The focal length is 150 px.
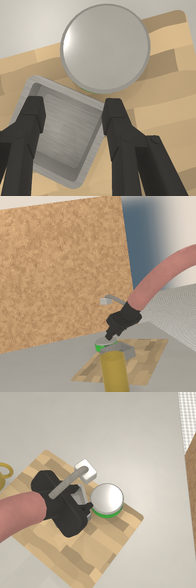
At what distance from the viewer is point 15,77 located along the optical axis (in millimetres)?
167

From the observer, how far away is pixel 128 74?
14.3 cm

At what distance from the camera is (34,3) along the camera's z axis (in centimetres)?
16.7

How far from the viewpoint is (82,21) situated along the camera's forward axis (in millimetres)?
138

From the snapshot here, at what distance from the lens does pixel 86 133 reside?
174 millimetres

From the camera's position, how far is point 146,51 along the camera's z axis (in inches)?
5.65

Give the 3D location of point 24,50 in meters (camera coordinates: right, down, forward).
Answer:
(-0.090, -0.057, 0.168)

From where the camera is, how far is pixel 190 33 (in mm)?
183

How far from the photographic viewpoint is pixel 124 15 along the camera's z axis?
5.55 inches

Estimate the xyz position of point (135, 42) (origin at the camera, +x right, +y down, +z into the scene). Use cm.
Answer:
(3.3, -5.0, 14.2)

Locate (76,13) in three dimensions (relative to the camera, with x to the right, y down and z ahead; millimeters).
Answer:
(-26, -100, 172)

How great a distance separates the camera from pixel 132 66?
0.143m
